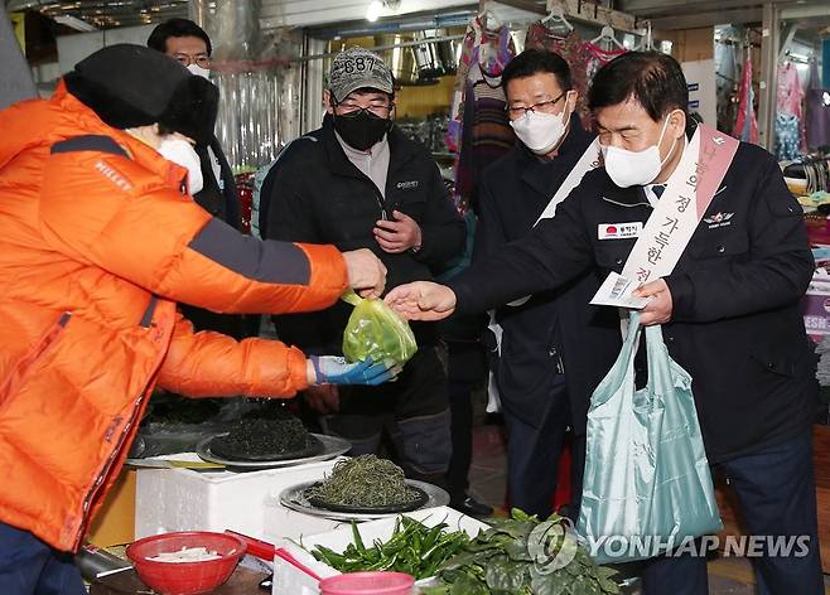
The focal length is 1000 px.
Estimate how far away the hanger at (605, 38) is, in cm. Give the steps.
Endpoints: (589, 42), (622, 42)
True size ≈ 19.8 cm
Size in the image = 622 - 589 = 33 px
Distance = focal length × true size / size in the image = 1000 × 19.8 / 33 = 600.0 cm
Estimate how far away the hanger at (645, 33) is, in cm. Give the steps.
Endpoints: (643, 20), (644, 50)
True size ≈ 19.6 cm
Size in the image = √((644 - 643)² + (50 - 20)²) = 30 px
Distance = focal length × true size / size in the image = 1000 × 19.6 / 30 = 653.3 cm
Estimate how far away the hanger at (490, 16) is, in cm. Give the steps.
Endpoints: (482, 0), (496, 29)
True size ≈ 16.9 cm
Size in the image = √((496 - 482)² + (29 - 0)²) = 32 px
Distance = focal length × true size / size in the image = 1000 × 16.9 / 32 = 528.1 cm
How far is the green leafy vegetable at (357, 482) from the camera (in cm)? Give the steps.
Endpoints: (307, 495), (421, 495)
True size ≈ 28.9 cm
Size in the image = 421 - 307 = 114 px
Distance = focal length × true size / size in the image = 1000 × 28.9 / 114 = 253.5 cm
